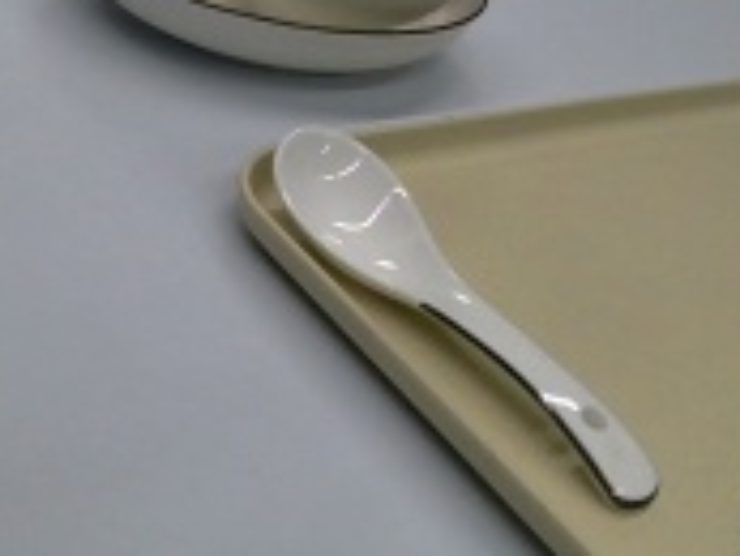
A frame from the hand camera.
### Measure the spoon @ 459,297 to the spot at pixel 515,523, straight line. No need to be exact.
64 mm

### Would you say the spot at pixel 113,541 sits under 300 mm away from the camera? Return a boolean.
True

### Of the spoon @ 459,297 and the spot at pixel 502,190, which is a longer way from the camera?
The spot at pixel 502,190

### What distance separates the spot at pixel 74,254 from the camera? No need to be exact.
239 mm

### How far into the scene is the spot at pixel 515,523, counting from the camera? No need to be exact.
206 mm

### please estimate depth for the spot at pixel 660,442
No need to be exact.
242 mm

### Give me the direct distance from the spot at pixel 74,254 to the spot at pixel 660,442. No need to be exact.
156 mm

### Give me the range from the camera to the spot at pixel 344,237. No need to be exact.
256 mm

